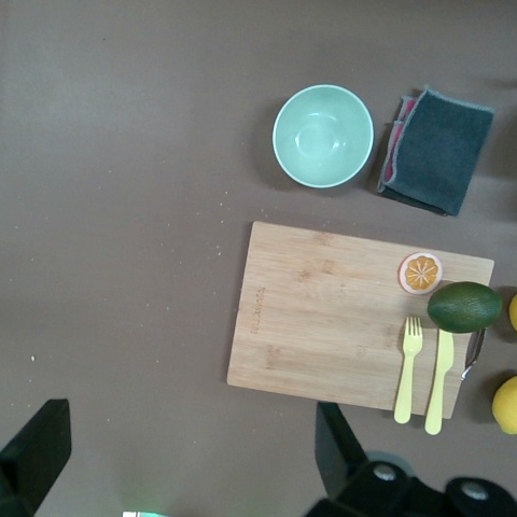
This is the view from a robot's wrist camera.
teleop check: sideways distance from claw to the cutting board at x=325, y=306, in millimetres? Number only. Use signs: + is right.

+154

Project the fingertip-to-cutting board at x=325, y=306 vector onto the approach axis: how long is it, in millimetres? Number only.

405

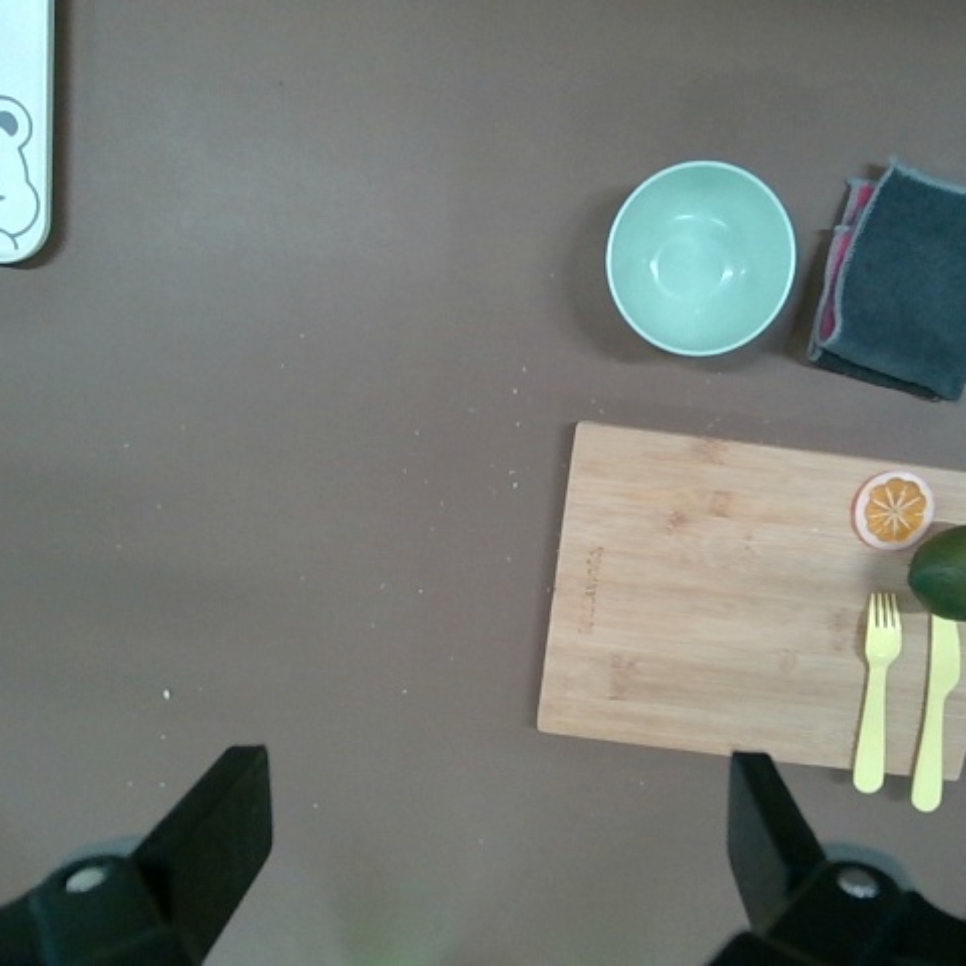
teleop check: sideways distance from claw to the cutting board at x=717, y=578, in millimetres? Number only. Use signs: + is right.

+131

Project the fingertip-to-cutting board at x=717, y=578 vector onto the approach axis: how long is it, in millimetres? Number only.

400

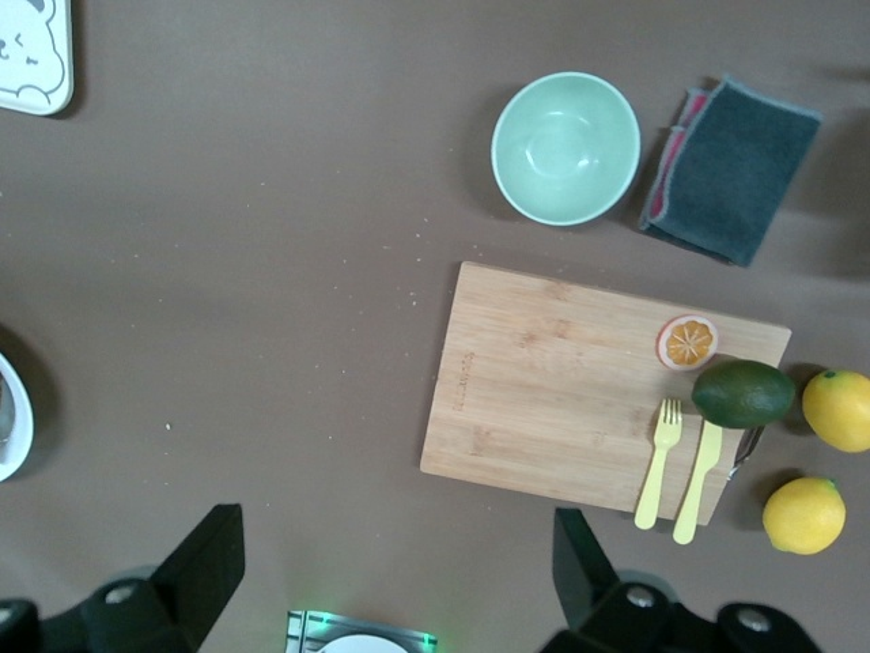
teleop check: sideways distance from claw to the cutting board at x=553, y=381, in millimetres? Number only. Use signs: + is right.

+132

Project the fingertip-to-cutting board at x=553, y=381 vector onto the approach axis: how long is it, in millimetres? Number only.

371

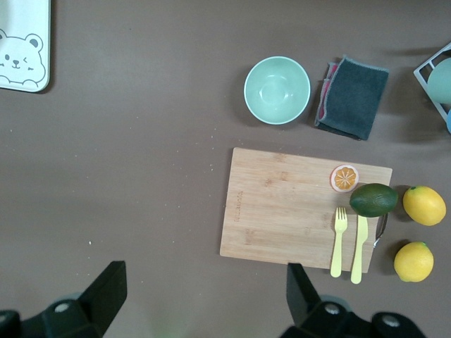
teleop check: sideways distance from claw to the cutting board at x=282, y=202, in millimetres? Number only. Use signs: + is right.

+131

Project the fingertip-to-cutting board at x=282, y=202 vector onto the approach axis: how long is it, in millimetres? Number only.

400

